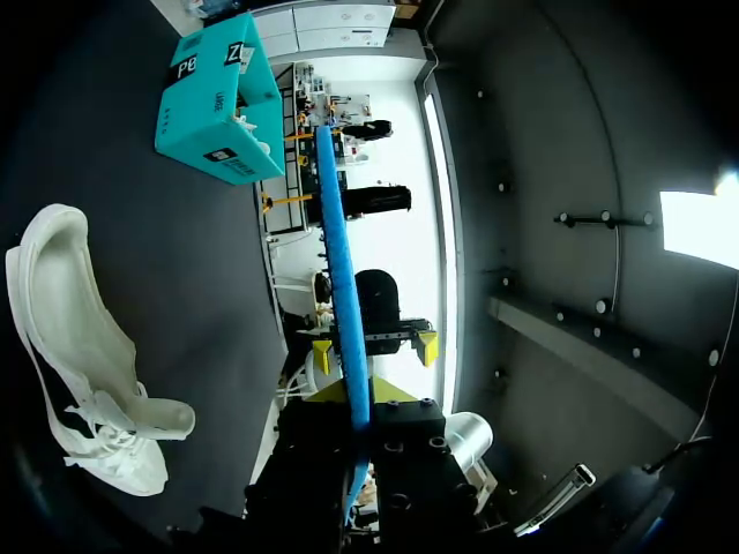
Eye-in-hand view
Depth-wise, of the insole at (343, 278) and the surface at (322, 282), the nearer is the insole at (343, 278).
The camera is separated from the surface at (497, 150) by 266 cm.
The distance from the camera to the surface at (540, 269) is 233 cm.
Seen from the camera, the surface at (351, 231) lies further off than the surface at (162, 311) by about 289 cm.
